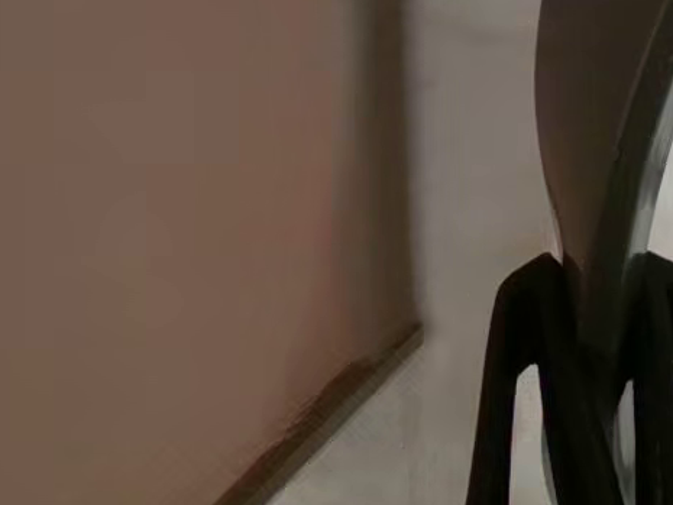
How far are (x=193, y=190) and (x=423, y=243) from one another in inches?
6.35

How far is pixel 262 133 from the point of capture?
370 millimetres

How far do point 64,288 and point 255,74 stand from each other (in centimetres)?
10.0

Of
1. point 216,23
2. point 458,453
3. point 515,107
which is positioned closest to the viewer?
point 216,23

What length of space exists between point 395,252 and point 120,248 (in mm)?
173

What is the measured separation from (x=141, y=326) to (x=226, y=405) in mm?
71

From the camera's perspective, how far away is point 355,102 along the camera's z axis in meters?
0.408

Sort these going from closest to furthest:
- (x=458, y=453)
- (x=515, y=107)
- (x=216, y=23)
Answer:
1. (x=216, y=23)
2. (x=515, y=107)
3. (x=458, y=453)

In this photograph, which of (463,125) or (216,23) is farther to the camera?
(463,125)

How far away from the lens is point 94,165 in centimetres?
31.5

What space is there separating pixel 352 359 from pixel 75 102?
219 millimetres

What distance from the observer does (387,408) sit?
0.598 meters

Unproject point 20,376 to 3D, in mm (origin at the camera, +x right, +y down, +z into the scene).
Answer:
(-98, 40, 320)

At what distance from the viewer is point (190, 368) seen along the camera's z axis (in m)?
0.384

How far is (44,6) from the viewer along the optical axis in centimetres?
28.2

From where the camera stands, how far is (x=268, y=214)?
15.30 inches

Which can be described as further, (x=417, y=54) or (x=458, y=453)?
(x=458, y=453)

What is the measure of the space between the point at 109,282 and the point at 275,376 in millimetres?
118

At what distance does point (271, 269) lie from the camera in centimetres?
40.2

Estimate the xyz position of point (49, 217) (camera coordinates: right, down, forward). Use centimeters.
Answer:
(-8.4, -1.0, 30.7)

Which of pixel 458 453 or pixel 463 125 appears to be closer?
pixel 463 125

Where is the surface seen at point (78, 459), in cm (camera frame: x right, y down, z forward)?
(-9.0, 7.4, 35.4)

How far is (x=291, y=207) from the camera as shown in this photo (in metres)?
0.398
